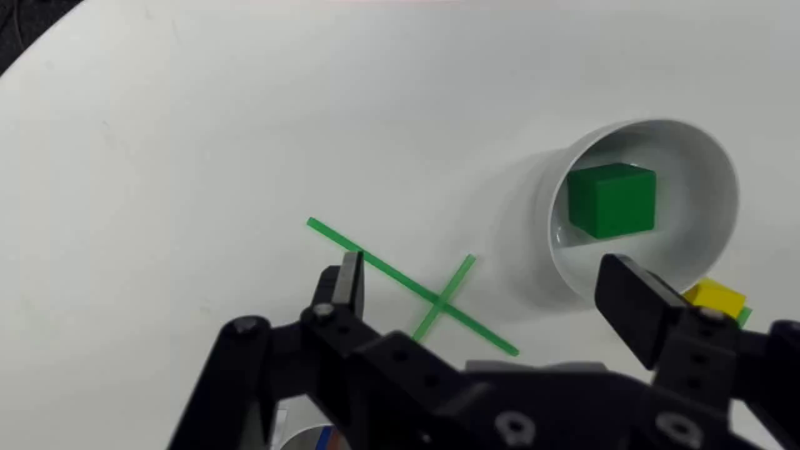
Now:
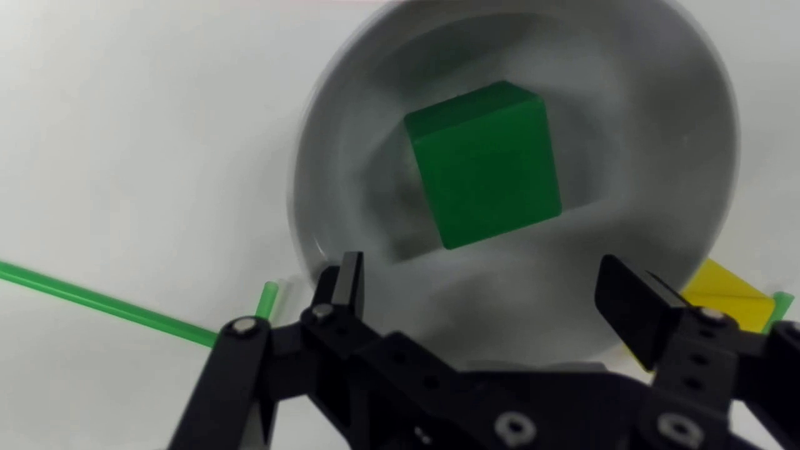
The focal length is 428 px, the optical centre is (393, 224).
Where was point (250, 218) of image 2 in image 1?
[468, 217]
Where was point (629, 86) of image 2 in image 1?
[688, 172]
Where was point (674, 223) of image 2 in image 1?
[708, 240]
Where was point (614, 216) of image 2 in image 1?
[671, 238]
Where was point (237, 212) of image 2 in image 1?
[462, 212]
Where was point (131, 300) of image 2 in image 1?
[382, 258]
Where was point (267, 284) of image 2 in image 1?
[468, 256]
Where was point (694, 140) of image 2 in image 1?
[720, 199]
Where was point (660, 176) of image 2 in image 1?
[700, 217]
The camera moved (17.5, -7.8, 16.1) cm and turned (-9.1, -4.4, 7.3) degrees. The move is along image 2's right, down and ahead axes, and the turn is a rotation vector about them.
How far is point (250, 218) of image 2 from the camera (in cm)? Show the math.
In image 1: (468, 217)
Lens distortion: small
Corrected for the turn = (468, 217) rotated by (9.1, 4.4, -7.3) degrees = (498, 136)
Shift in x = 498 − 250 = 248 px
Pixels from centre = 498 − 393 = 105 px
Depth = (focal length × move right − pixels from centre × move ahead) ÷ shift = (428 × 17.5 − 105 × 16.1) ÷ 248 = (7490 − 1690.5) ÷ 248 = 5799.5 ÷ 248 = 23.4 cm
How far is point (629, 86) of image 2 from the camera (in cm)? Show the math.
In image 1: (688, 172)
Lens distortion: small
Corrected for the turn = (688, 172) rotated by (9.1, 4.4, -7.3) degrees = (738, 52)
Shift in x = 738 − 629 = 109 px
Pixels from centre = 738 − 393 = 345 px
Depth = (focal length × move right − pixels from centre × move ahead) ÷ shift = (428 × 17.5 − 345 × 16.1) ÷ 109 = (7490 − 5554.5) ÷ 109 = 1935.5 ÷ 109 = 17.8 cm
